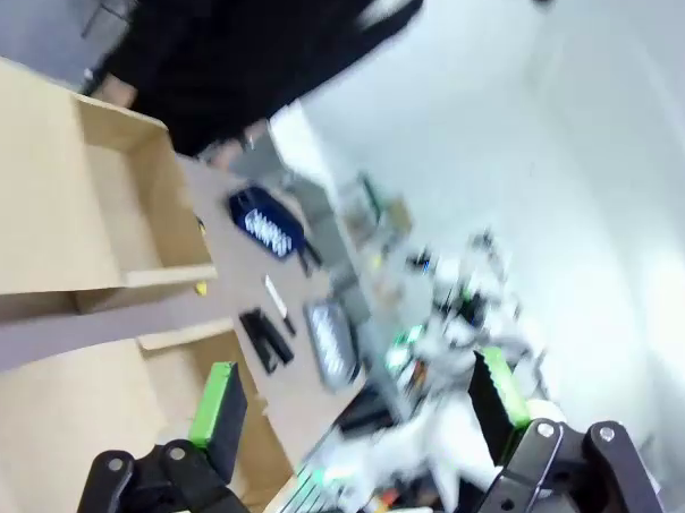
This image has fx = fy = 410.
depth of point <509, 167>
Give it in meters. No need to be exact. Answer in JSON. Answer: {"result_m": 3.1}
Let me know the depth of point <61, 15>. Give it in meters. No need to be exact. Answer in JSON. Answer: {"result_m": 1.5}
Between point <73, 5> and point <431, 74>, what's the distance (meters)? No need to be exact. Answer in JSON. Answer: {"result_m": 2.6}
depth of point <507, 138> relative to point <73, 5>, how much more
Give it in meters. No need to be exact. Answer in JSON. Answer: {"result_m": 1.6}
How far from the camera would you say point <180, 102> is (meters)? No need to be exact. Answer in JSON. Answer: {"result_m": 0.7}
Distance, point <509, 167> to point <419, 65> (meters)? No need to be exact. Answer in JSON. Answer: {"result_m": 1.1}
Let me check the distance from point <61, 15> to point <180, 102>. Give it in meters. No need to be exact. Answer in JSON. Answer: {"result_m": 1.7}
